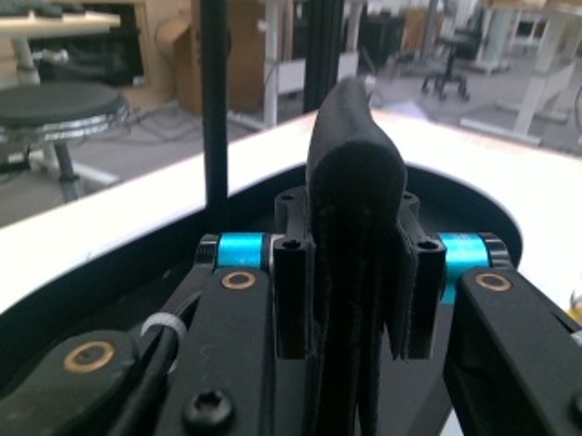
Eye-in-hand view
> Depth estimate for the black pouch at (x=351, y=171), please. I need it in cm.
About 8.3 cm
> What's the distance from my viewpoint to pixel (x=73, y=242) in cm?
About 27.2 cm
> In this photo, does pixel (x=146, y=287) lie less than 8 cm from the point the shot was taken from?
No
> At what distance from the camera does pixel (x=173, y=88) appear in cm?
About 258.2 cm
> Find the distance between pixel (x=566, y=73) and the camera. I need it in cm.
About 242.8 cm
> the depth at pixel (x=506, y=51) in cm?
About 438.9 cm
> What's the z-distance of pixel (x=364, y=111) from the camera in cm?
About 9.9 cm
